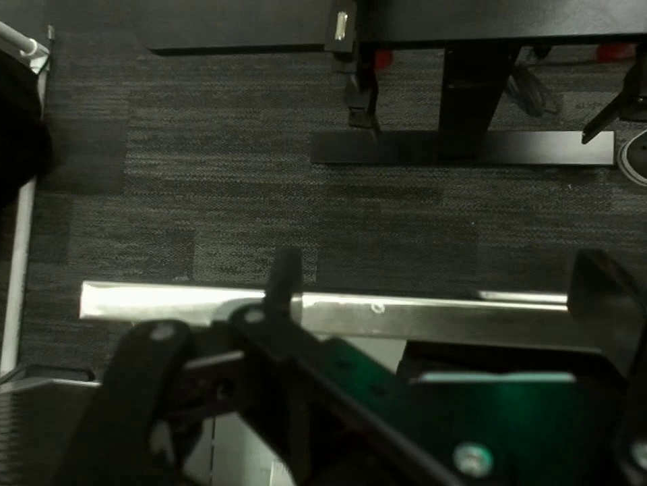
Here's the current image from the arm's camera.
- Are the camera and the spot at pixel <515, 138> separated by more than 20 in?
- Yep.
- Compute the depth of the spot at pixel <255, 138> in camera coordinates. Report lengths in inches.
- Its depth is about 50 in.
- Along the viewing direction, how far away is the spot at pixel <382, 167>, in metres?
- Somewhere near 1.21 m.
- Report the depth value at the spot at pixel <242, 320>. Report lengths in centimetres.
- 11 cm from the camera.
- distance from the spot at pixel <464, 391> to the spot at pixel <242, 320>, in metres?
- The distance is about 0.05 m.
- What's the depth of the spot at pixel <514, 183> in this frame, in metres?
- It's roughly 1.13 m from the lens.
